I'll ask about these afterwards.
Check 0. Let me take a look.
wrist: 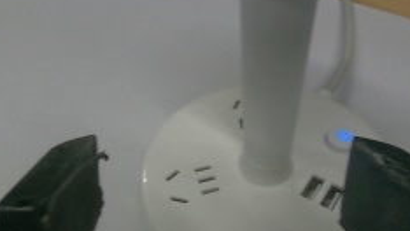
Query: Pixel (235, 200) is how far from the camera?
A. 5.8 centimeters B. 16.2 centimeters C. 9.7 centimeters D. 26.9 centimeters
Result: B
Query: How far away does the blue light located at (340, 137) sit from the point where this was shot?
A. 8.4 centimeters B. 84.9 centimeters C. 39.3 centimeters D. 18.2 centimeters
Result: D
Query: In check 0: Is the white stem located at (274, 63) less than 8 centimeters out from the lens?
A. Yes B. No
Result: B
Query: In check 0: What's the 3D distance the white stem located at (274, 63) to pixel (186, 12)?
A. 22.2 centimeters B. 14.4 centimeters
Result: A
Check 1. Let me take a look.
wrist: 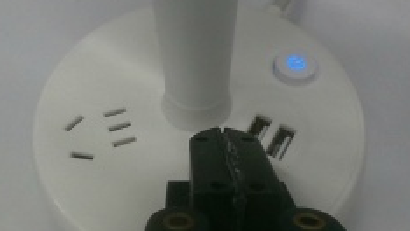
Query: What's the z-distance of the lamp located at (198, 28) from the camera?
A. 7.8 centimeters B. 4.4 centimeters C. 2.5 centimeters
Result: A
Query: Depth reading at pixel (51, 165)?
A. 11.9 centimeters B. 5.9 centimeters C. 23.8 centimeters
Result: A
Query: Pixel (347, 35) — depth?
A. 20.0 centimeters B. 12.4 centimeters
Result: A
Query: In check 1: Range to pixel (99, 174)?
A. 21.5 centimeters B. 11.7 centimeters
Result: B
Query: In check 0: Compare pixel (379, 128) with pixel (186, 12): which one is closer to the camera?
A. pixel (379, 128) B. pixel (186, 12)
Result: A
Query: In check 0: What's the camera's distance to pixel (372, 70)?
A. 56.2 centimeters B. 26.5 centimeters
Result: B
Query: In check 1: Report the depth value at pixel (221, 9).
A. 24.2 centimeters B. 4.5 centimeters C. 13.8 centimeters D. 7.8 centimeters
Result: D
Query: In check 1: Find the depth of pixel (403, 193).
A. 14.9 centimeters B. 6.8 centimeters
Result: A
